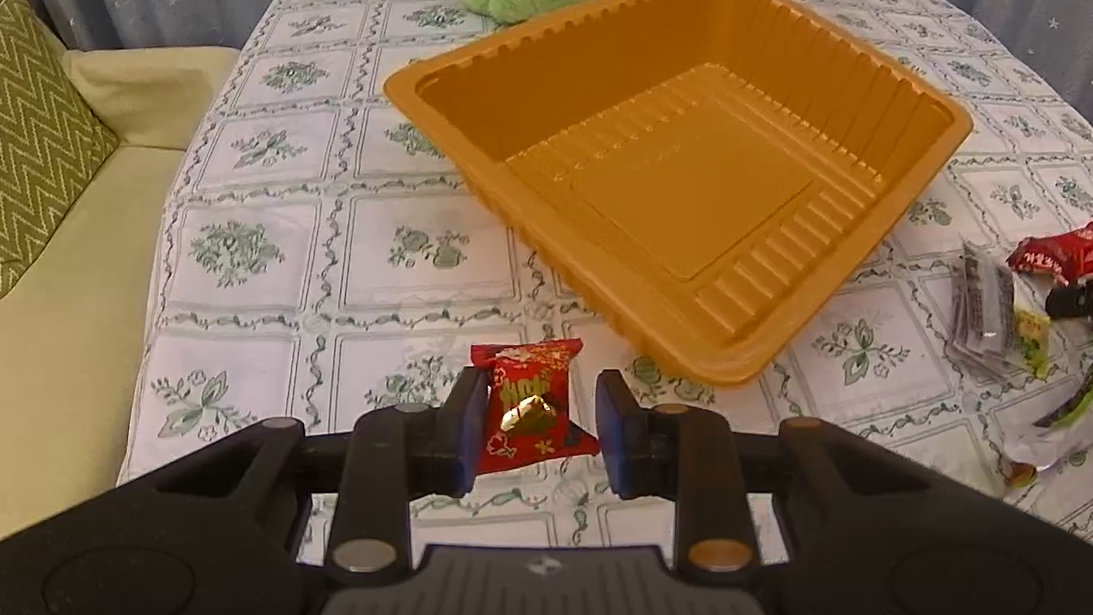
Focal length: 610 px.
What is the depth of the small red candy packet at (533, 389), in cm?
15.6
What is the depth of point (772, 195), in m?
0.328
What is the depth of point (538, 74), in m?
0.327
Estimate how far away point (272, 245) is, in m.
0.290
